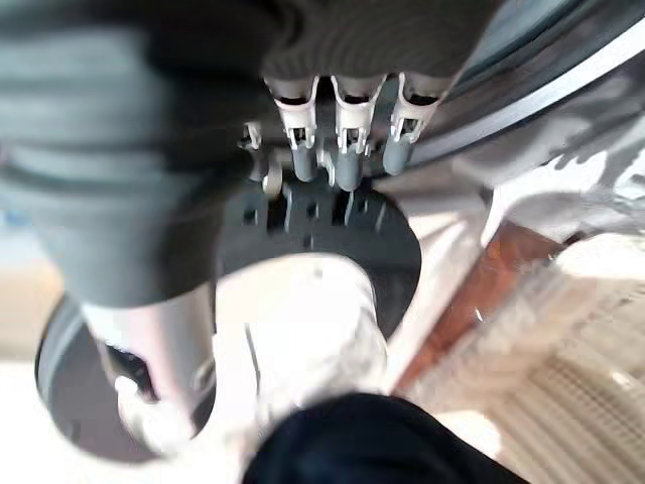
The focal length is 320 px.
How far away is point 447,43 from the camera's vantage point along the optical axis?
6.9 cm

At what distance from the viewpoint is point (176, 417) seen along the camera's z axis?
0.090m

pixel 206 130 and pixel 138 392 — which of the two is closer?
pixel 206 130

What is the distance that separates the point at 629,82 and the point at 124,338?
1.177 feet

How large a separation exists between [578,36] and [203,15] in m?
0.275

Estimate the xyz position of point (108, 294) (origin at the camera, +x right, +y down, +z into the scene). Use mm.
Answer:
(-43, 8, 68)

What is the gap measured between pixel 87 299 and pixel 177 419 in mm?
44

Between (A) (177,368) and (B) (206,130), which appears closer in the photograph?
(B) (206,130)

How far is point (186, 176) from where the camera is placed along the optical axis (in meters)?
0.059

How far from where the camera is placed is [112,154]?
5.2 cm

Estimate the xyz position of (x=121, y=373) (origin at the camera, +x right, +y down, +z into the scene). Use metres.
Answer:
(-0.047, 0.029, 0.079)

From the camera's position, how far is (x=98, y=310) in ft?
0.231

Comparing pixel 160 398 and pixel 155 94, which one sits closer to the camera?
pixel 155 94

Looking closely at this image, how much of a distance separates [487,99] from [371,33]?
0.225 metres

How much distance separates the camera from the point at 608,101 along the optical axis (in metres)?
0.258

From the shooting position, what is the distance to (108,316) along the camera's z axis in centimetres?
7.1

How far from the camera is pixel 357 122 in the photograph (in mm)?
139

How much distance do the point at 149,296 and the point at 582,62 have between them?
0.303 metres

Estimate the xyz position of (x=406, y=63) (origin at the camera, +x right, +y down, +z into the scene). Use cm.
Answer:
(2.3, -4.5, 7.4)

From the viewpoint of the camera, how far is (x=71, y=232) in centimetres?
5.9
